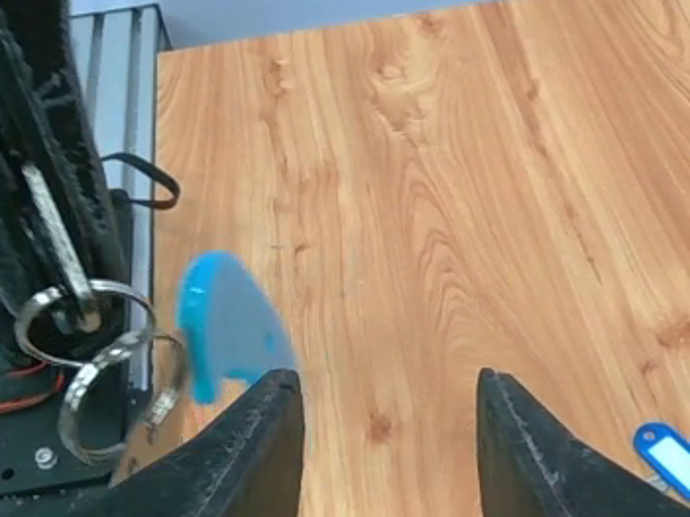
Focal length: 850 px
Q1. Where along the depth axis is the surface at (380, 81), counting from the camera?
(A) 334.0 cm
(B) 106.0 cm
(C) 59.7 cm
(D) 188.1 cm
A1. C

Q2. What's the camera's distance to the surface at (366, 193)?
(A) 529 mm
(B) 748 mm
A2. A

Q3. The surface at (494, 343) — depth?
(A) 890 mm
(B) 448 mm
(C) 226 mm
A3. B

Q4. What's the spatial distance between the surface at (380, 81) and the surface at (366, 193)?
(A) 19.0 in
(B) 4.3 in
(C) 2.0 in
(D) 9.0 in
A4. B

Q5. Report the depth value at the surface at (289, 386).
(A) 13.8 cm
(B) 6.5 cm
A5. A

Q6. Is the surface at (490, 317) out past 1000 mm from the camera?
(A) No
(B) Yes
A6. A

